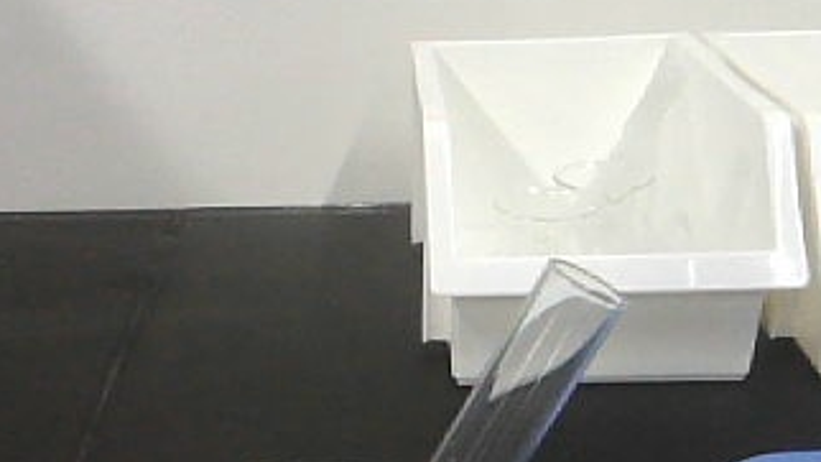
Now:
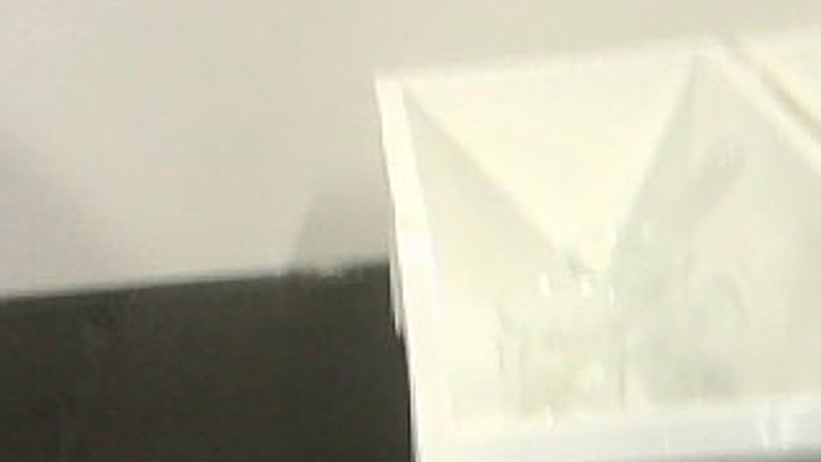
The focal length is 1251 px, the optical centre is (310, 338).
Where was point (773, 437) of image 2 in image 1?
[694, 275]
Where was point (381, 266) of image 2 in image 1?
[401, 202]
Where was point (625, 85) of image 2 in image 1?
[611, 57]
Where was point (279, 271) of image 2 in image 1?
[318, 202]
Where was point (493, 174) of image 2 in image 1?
[500, 123]
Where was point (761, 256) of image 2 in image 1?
[701, 170]
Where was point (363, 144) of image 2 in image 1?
[395, 101]
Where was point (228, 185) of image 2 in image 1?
[282, 127]
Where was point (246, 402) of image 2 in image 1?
[289, 282]
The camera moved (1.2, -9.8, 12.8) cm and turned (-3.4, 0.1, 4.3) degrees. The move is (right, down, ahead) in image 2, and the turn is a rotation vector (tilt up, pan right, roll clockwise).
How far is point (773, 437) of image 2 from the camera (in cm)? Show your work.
Match in image 1: (694, 275)
Lens distortion: small
With the camera's turn undone = (694, 275) rotated by (3.4, -0.1, -4.3) degrees = (685, 172)
Shift in y = 172 - 437 = -265 px
Pixels from centre = 172 - 338 = -166 px
Depth = (focal length * move down - pixels from centre * move ahead) / shift = (1251 * (-9.8) - (-166) * 12.8) / (-265) = (-12259.8 - (-2124.8)) / (-265) = -10135 / (-265) = 38.2 cm
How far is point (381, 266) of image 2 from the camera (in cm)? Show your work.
Match in image 1: (401, 202)
Lens distortion: small
With the camera's turn undone = (401, 202) rotated by (3.4, -0.1, -4.3) degrees = (386, 120)
Shift in y = 120 - 266 = -146 px
Pixels from centre = 120 - 338 = -218 px
Depth = (focal length * move down - pixels from centre * move ahead) / shift = (1251 * (-9.8) - (-218) * 12.8) / (-146) = (-12259.8 - (-2790.4)) / (-146) = -9469.4 / (-146) = 64.9 cm
